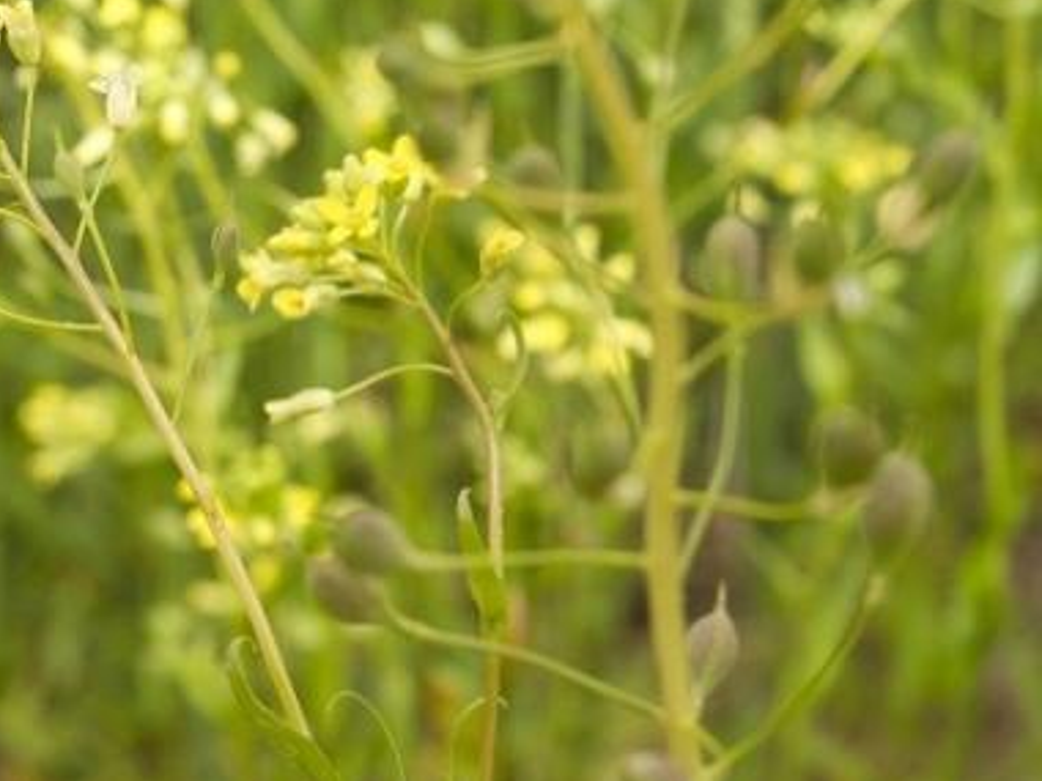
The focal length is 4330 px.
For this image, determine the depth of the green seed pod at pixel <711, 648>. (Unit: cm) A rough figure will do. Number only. 36
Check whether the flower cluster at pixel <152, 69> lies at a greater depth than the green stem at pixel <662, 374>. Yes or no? Yes.
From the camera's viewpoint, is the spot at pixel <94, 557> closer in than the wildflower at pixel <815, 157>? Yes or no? No.
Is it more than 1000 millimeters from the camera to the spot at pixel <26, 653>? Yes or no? No.
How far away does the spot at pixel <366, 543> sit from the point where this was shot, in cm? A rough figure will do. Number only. 35
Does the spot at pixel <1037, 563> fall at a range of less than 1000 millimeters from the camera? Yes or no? Yes.
